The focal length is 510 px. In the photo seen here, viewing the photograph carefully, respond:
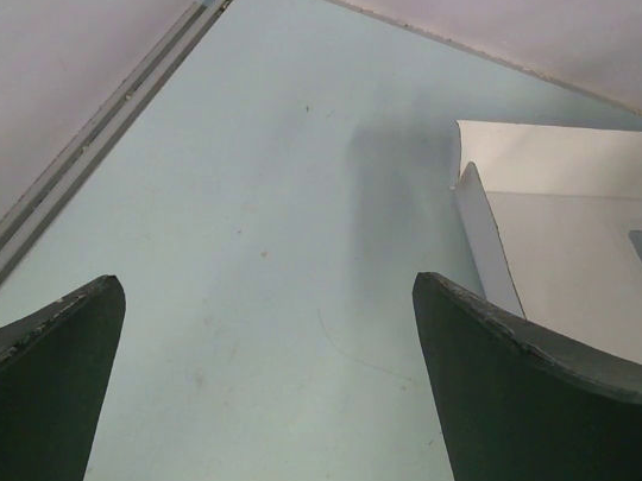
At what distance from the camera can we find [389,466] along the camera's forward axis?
36.3 cm

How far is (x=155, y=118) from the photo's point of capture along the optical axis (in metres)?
0.475

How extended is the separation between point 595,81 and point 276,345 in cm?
48.7

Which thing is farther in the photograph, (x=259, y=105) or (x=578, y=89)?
(x=578, y=89)

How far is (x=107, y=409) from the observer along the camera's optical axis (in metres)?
0.344

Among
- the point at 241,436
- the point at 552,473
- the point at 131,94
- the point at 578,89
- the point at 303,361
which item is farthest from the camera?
the point at 578,89

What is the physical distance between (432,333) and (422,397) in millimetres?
275

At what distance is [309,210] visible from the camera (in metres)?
0.456

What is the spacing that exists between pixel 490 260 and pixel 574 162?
0.156m

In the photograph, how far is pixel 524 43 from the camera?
601 millimetres

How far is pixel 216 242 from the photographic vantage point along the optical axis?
0.422 metres

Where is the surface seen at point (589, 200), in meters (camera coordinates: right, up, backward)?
(0.235, 0.036, -0.473)

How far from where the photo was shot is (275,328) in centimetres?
39.6

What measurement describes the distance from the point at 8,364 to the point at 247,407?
0.298m

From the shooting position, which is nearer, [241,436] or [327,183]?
[241,436]

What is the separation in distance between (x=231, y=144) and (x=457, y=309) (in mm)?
391

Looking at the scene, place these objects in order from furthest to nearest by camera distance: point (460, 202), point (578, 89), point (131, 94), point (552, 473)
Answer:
point (578, 89), point (131, 94), point (460, 202), point (552, 473)

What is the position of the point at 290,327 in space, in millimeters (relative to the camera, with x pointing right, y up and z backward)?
(-25, -67, -399)

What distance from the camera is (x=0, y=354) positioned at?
0.083 metres

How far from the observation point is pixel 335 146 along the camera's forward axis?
1.636ft

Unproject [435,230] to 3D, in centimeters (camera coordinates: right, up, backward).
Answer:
(10.1, 0.9, -47.0)

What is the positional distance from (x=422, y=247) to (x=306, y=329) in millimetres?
132

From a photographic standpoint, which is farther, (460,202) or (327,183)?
(327,183)
